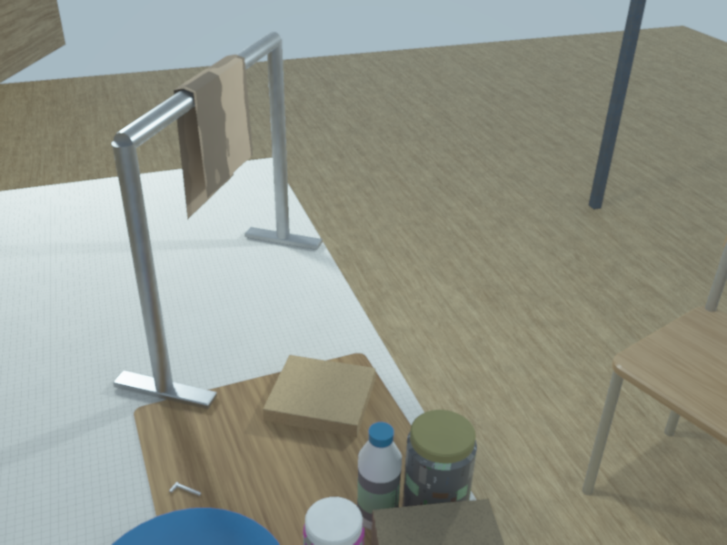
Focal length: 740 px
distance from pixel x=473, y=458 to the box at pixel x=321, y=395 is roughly thirty-one centimetres
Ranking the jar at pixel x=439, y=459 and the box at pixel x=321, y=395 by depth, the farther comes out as the box.
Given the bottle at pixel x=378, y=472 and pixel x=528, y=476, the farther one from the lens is pixel x=528, y=476.
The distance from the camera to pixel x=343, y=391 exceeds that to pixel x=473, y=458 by twenty-five centimetres.
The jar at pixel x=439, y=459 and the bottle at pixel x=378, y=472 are eight centimetres apart.
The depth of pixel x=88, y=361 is one hundred twenty centimetres.
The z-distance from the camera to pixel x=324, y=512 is eighty-one centimetres.
